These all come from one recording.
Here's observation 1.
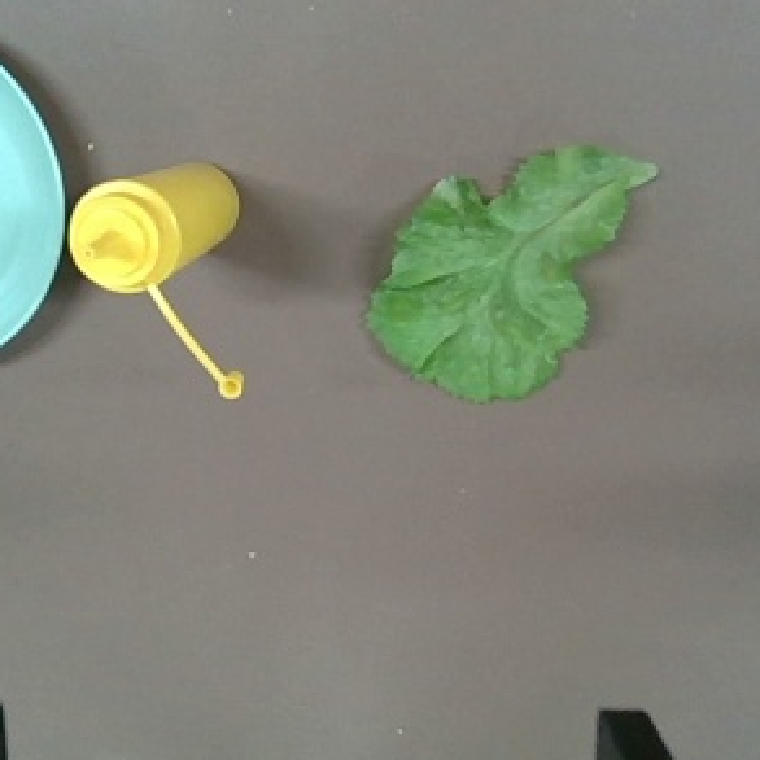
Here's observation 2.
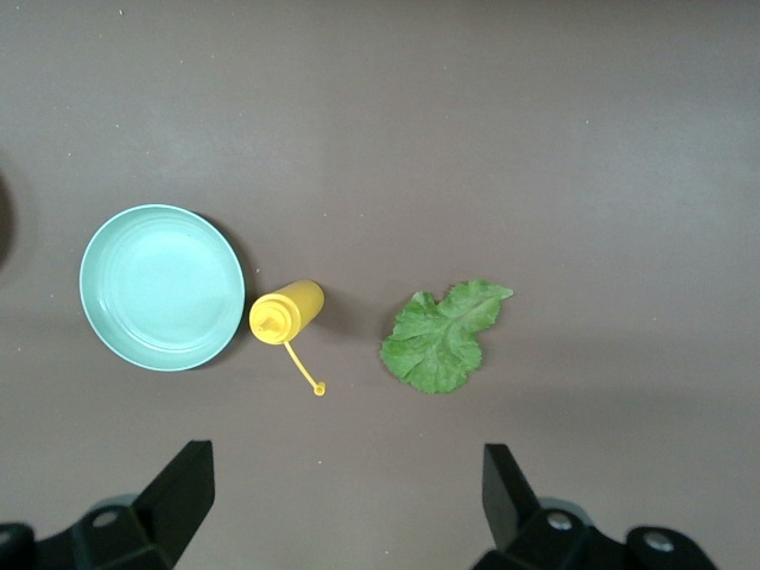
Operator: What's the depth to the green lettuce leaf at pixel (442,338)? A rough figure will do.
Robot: 0.55 meters
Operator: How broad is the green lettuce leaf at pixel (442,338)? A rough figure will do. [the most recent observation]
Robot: 0.10 meters
